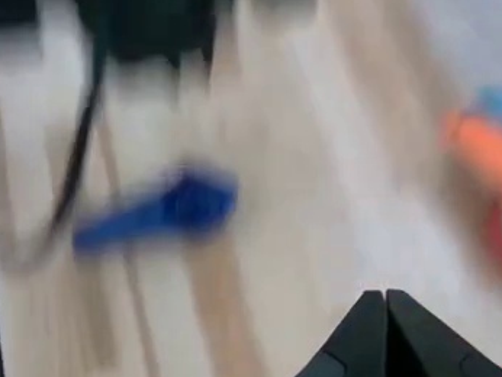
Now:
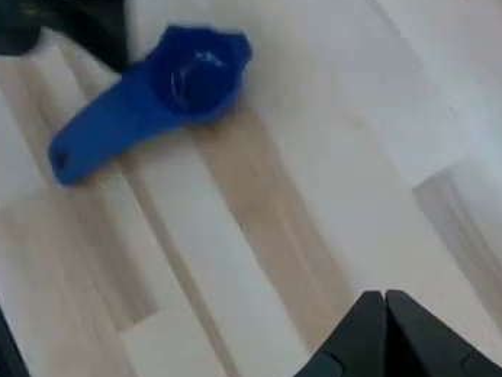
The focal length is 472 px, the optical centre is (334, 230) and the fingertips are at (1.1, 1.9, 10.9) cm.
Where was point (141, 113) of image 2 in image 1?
[149, 216]
